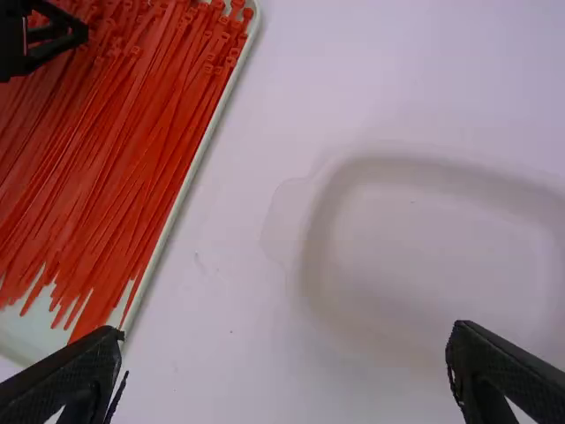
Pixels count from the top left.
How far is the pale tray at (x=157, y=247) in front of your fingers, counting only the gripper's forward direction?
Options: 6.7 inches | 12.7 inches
6.7 inches
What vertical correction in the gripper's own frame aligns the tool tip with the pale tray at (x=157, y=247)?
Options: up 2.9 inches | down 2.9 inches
down 2.9 inches
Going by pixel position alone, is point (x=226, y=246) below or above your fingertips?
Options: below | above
above
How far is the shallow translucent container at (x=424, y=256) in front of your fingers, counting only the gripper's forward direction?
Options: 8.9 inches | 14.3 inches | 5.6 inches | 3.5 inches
5.6 inches
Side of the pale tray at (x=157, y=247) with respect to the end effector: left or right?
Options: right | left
left
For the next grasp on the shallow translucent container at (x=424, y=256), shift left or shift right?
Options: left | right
right
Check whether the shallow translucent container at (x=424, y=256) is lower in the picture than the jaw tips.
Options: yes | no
no
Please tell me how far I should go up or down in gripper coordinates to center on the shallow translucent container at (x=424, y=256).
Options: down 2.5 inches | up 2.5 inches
down 2.5 inches
